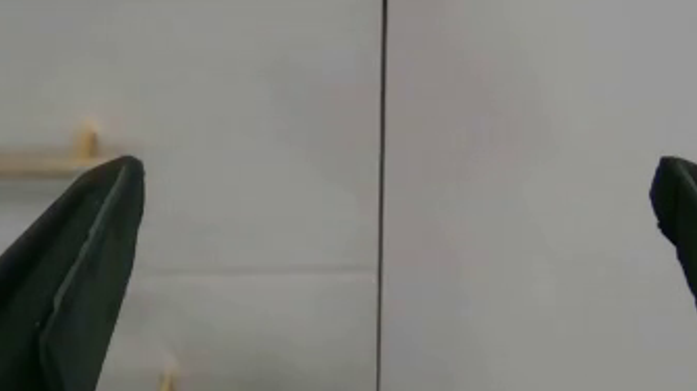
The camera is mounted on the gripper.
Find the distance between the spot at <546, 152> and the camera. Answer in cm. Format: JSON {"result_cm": 39.8}
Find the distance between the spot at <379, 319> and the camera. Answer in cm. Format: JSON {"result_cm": 52.1}
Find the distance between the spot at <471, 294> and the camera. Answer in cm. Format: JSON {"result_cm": 50.3}
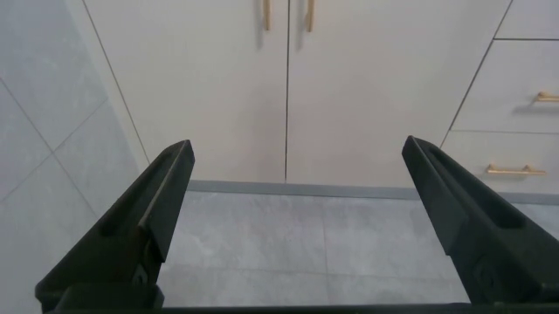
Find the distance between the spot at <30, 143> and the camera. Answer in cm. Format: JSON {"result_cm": 50.2}
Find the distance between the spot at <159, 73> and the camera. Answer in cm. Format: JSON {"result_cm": 66.3}
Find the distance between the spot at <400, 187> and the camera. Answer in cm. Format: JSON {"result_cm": 90.3}
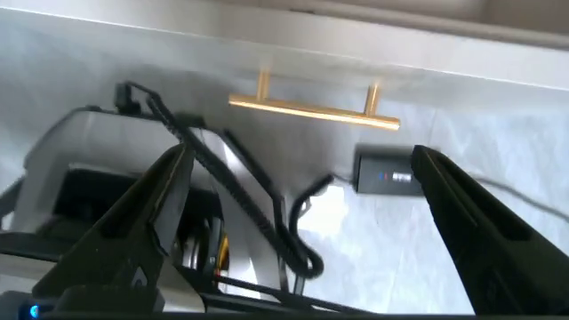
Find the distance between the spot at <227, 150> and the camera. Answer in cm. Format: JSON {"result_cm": 49.3}
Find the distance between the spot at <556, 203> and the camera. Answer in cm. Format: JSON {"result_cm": 72.5}
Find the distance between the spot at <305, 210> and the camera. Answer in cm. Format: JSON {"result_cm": 80.5}
